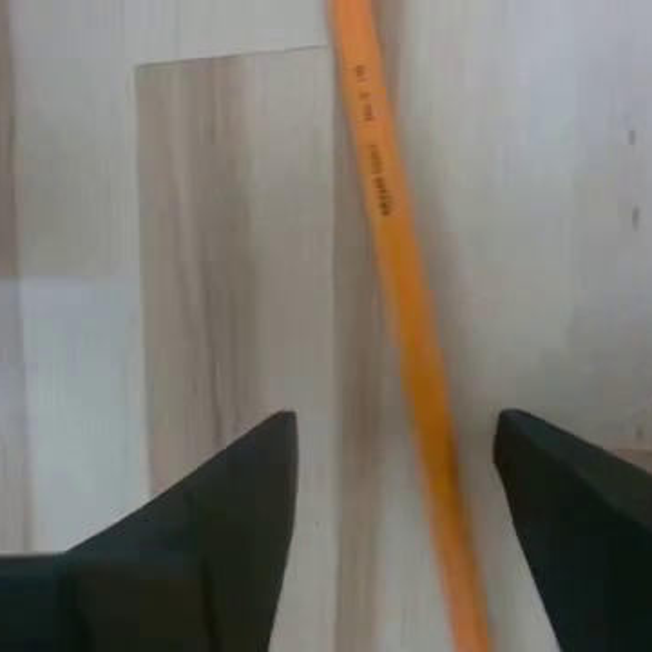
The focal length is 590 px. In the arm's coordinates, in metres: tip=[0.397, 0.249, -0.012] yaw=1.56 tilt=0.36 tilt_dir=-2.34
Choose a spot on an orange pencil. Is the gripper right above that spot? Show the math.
Orange pencil: pixel (355, 38)
Going straight down, the gripper lands at: (400, 428)
Gap right in the picture ≈ -0.008 m
Gap up in the picture ≈ 0.068 m
Picture right, in the arm's axes = (cos(yaw), sin(yaw)) = (cos(1.56), sin(1.56)) = (0.011, 1.000)
Picture up, in the arm's axes = (-sin(yaw), cos(yaw)) = (-1.000, 0.011)
Move = gap right × picture right + gap up × picture up = -0.008 × (0.011, 1.000) + 0.068 × (-1.000, 0.011) = (-0.068, -0.007) m
New position = tip + move = (0.397, 0.249) + (-0.068, -0.007) = (0.329, 0.242) m
Length of the move = √((-0.068)² + (-0.007)²) = 0.068 m
Lined up (within 0.02 m)? 0.068 ≥ 0.02, so no
